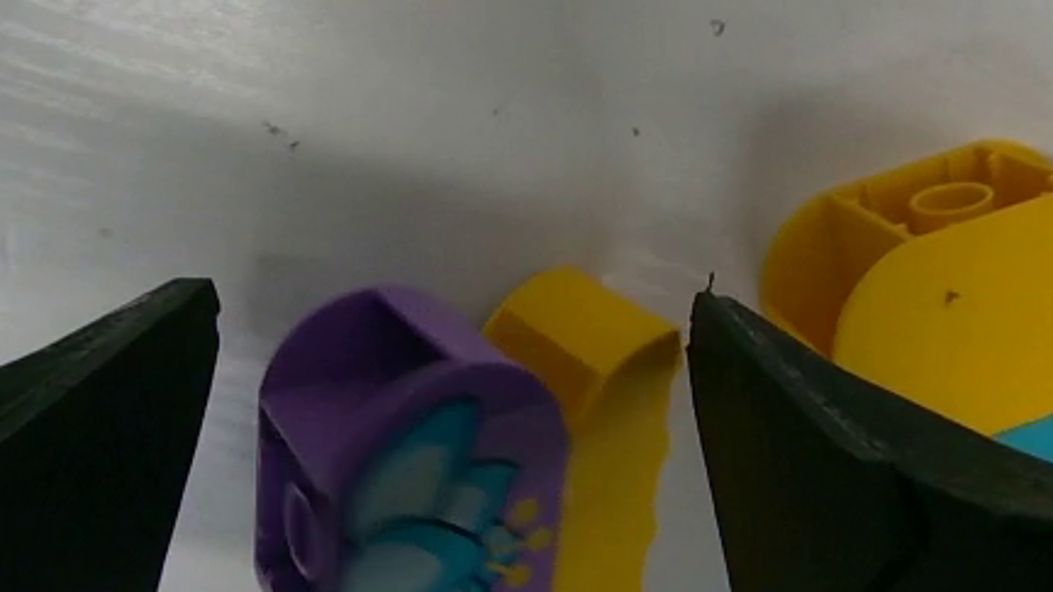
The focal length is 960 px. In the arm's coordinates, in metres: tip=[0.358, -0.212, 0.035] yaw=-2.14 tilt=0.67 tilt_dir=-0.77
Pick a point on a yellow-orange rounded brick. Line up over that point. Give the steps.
Yellow-orange rounded brick: pixel (998, 296)
Spot straight below the gripper: (446, 310)
Offset right in the image ≈ 0.087 m
Offset up in the image ≈ 0.002 m
Image right, in the arm's axes = (cos(yaw), sin(yaw)) = (cos(-2.14), sin(-2.14)) = (-0.539, -0.842)
Image up, in the arm's axes = (-sin(yaw), cos(yaw)) = (0.842, -0.539)
Move = offset right * image right + offset up * image up = 0.087 * (-0.539, -0.842) + 0.002 * (0.842, -0.539) = (-0.045, -0.074) m
Target = tip + move = (0.358, -0.212) + (-0.045, -0.074) = (0.313, -0.286) m
Distance to move = sqrt((-0.045)^2 + (-0.074)^2) = 0.087 m
Lined up before moving (within 0.02 m)? 0.087 >= 0.02, so no
